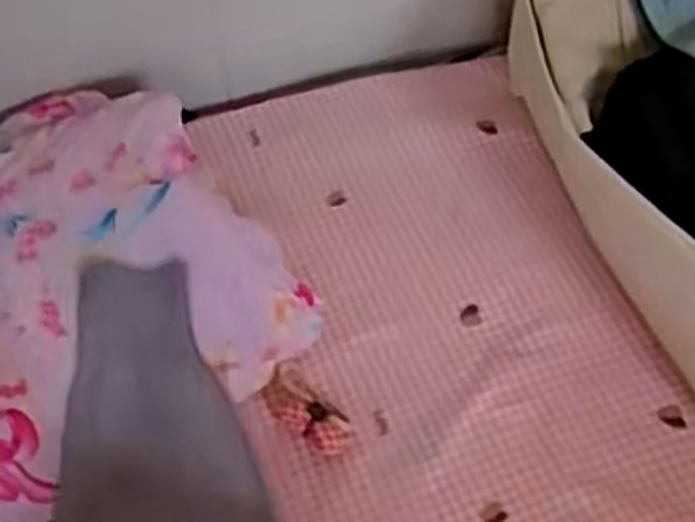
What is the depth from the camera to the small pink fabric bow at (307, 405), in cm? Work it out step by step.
Edges: (271, 378), (346, 451)
Actual size across the line of sight ≈ 7.7 cm
Size in the image = √((346 - 271)² + (451 - 378)²) = 105 px
Focal length ≈ 1030 px
Distance from the camera = focal length × actual size / size in the image = 1030 × 7.7 / 105 = 75.5 cm
